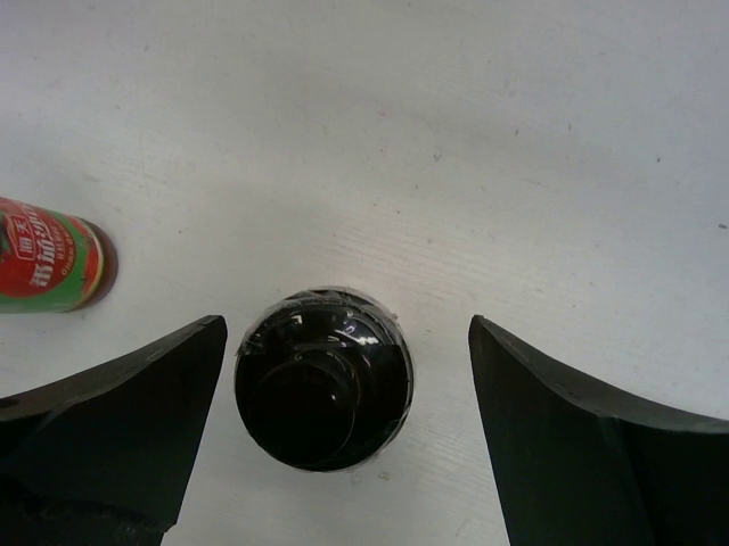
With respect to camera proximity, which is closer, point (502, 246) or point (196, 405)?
point (196, 405)

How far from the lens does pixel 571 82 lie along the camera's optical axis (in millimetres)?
255

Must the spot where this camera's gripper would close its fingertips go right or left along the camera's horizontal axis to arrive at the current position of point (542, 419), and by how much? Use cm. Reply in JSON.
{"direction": "right", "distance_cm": 4.3}

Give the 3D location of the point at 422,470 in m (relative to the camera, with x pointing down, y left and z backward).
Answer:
(0.104, -0.031, -0.242)

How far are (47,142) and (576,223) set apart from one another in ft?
1.007

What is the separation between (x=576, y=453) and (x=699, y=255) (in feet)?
0.764

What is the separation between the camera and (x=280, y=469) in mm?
243

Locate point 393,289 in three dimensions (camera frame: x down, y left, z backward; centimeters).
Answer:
(0.5, -1.6, -24.8)

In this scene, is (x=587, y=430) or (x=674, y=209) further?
(x=674, y=209)

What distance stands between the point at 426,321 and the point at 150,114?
198 mm

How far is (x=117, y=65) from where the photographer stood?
0.258 metres

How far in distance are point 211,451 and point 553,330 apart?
0.200 meters

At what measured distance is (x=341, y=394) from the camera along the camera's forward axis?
10.4 cm

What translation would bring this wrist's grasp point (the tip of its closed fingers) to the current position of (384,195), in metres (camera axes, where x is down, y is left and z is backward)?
(-0.064, -0.017, -0.102)

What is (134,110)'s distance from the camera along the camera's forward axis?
10.07 inches

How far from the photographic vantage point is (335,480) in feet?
0.794

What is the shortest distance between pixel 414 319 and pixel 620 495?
0.184 meters

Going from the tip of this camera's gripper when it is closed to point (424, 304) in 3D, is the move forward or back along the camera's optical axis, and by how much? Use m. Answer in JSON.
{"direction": "forward", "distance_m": 0.098}

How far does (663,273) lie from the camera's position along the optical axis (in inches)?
9.74

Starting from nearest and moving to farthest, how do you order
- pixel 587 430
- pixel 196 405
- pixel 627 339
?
1. pixel 587 430
2. pixel 196 405
3. pixel 627 339

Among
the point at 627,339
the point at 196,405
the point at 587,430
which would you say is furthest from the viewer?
the point at 627,339

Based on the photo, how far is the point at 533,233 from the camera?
250mm

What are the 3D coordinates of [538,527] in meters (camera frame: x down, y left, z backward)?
(0.052, -0.037, -0.093)

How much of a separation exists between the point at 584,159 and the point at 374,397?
20.5 cm

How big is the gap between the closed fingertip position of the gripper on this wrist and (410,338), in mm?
103

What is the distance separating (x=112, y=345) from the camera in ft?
0.812
